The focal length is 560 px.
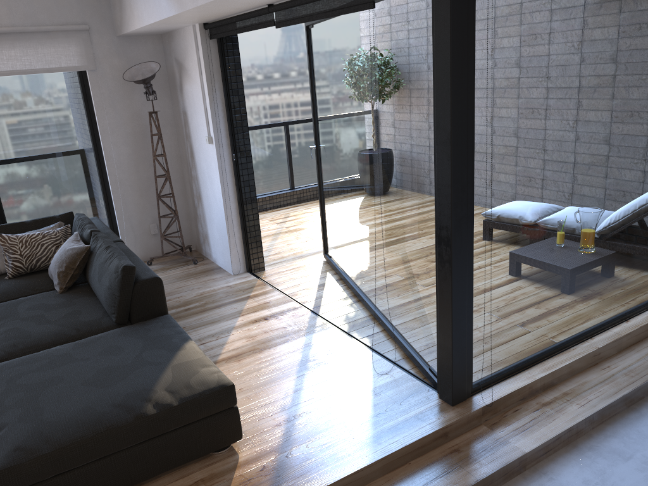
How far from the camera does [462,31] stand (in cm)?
231

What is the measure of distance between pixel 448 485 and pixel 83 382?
1.72 m

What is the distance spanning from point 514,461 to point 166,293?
303 cm

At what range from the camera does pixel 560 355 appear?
322 centimetres

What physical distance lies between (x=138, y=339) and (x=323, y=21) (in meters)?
2.61

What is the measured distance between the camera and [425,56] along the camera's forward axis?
2579 millimetres

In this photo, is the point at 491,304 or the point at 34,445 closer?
the point at 34,445

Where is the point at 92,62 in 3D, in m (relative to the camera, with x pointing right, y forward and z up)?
(-1.99, 4.82, 1.62)

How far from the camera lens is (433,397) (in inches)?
115

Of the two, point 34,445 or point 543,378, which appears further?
point 543,378

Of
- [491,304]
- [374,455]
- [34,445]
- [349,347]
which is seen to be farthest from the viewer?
[349,347]

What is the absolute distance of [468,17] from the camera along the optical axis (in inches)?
91.0

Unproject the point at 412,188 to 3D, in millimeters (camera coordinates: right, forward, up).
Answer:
(469, 2961, 331)

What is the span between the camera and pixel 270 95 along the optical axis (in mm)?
41338

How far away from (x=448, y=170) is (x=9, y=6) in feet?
12.9

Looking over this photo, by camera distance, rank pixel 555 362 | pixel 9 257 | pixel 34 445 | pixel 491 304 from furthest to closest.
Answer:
pixel 9 257
pixel 555 362
pixel 491 304
pixel 34 445

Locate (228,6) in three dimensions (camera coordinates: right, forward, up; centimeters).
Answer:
(-56, 330, 144)

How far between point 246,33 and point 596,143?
132 feet

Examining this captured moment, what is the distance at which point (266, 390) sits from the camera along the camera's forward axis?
3.11 meters

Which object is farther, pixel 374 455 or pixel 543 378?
pixel 543 378

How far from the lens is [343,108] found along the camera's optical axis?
155 inches

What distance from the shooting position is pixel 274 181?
286 inches

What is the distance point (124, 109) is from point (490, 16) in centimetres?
365
